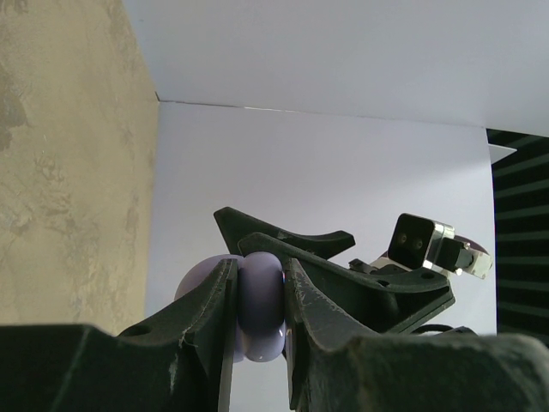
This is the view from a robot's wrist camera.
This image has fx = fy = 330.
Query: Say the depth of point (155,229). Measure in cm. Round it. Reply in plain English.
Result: The distance between the lens and point (155,229) is 75 centimeters.
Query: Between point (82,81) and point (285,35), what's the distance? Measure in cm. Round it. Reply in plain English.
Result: As the crow flies, point (82,81) to point (285,35) is 37 centimeters.
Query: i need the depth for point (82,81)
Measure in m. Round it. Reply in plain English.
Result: The estimated depth of point (82,81) from the camera is 0.36 meters.
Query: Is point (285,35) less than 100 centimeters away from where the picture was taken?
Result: Yes.
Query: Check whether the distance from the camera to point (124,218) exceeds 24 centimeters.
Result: Yes.
